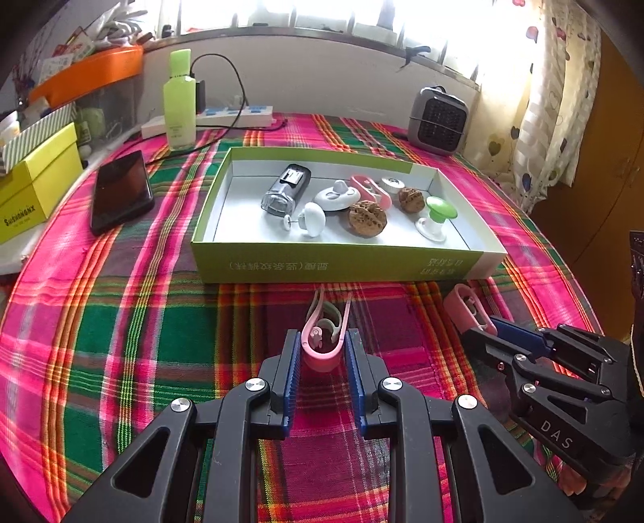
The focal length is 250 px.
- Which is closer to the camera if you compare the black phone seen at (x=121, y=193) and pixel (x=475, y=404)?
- Pixel (x=475, y=404).
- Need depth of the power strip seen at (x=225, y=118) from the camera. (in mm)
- Around 341 mm.
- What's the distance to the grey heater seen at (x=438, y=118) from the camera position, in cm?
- Around 36.7 cm.
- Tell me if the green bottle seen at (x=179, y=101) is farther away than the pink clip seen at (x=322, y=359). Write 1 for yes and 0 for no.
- 1
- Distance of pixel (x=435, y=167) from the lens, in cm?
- Around 36.7 cm.
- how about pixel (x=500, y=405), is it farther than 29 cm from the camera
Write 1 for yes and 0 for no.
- 0
